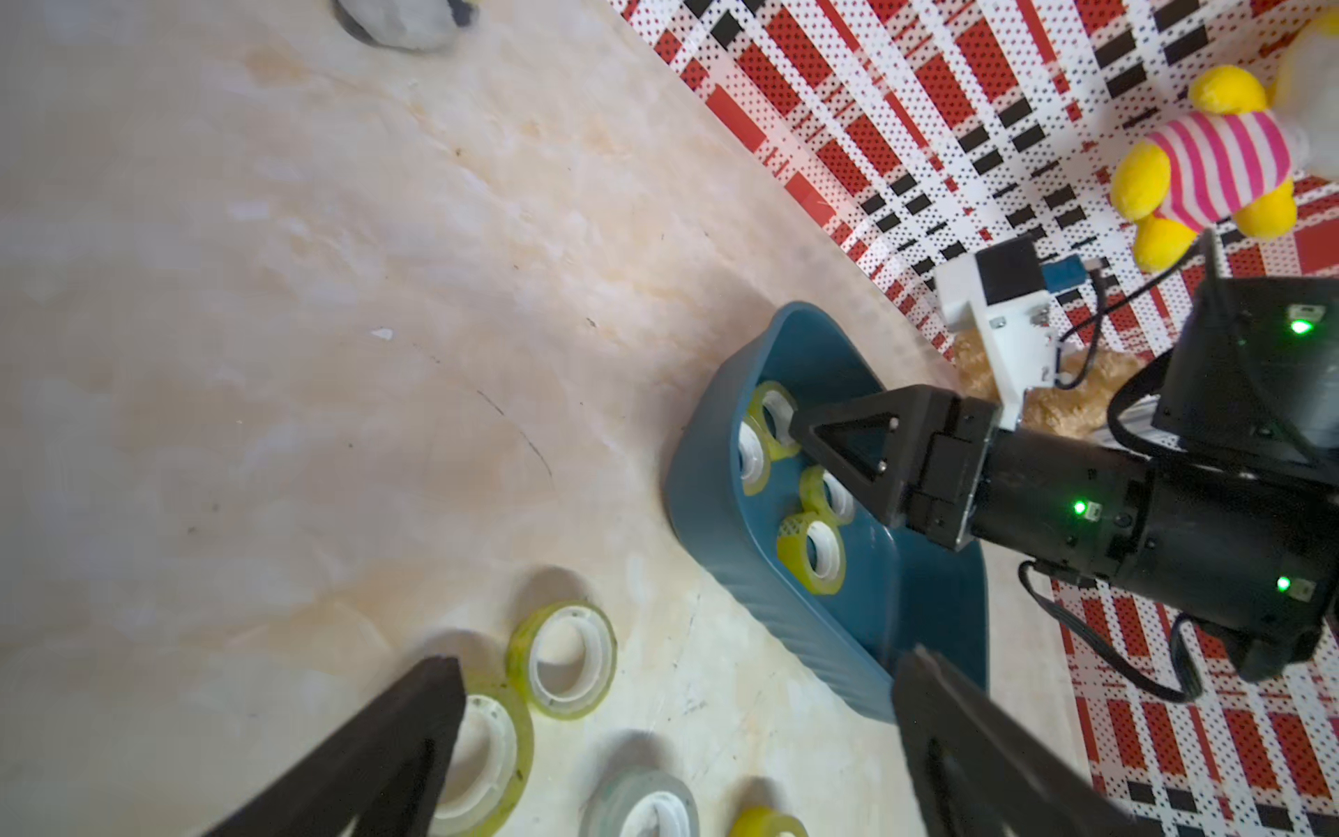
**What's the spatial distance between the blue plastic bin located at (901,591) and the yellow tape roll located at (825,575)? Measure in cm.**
~10.7 cm

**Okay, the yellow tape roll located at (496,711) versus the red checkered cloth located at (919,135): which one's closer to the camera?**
the yellow tape roll

